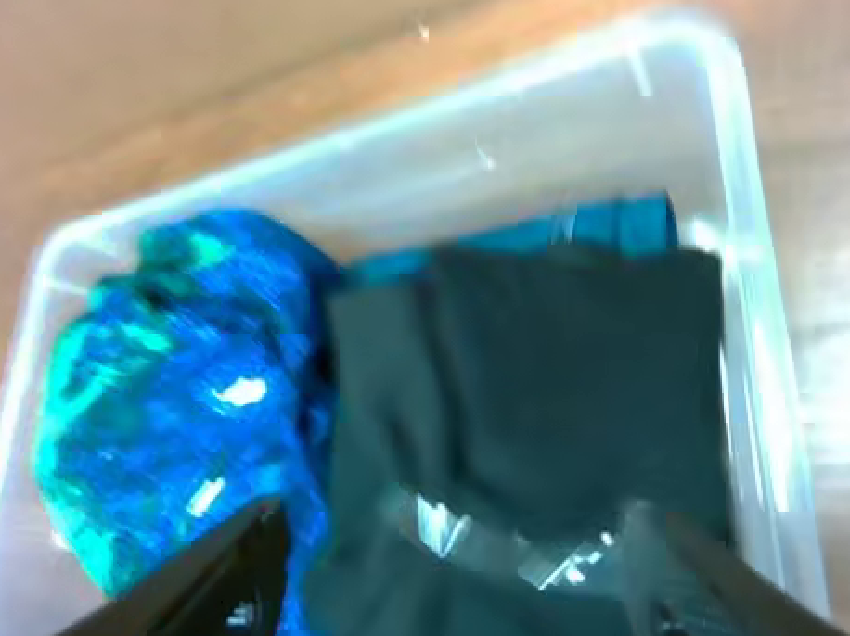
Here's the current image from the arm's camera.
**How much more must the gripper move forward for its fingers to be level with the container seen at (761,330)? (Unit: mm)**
85 millimetres

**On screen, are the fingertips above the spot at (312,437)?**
no

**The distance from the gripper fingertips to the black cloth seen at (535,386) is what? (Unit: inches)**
6.2 inches

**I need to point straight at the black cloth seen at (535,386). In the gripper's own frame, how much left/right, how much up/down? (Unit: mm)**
right: 33 millimetres and down: 61 millimetres

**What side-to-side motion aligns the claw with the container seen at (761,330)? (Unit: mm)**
right: 90 millimetres

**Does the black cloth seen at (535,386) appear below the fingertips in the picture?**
no

